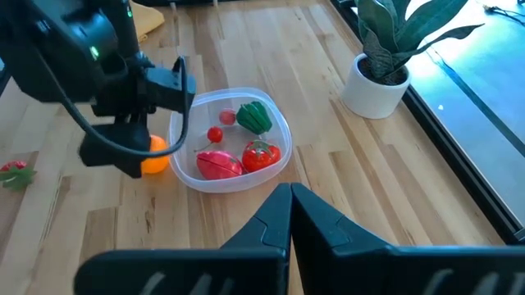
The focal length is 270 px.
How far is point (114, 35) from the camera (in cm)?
21.2
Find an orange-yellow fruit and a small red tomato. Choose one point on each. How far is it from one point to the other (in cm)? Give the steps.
Orange-yellow fruit: at (153, 165), depth ≈ 38.0 cm
Small red tomato: at (261, 154), depth ≈ 37.9 cm
Gap in the image plane ≈ 15.5 cm
Depth gap = 38.0 - 37.9 = 0.1 cm
Straight-line distance = √(gap in the image plane² + depth gap²) = √(15.5² + 0.1²) = 15.5 cm
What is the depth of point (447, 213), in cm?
37.9
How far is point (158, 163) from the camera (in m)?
0.383
